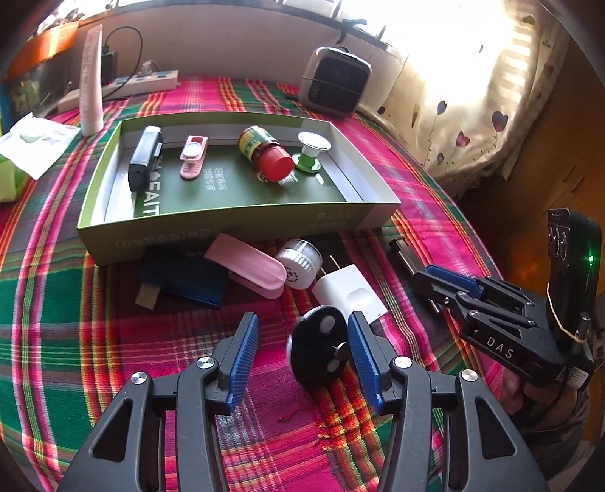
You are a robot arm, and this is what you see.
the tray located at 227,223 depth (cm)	12.9
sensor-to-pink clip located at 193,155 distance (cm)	15.7
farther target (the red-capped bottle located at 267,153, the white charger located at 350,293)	red-capped bottle
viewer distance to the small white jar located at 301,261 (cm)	12.9
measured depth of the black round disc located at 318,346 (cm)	10.8
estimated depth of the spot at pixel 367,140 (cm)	36.8
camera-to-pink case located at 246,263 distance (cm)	12.3
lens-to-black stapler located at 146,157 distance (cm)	13.6
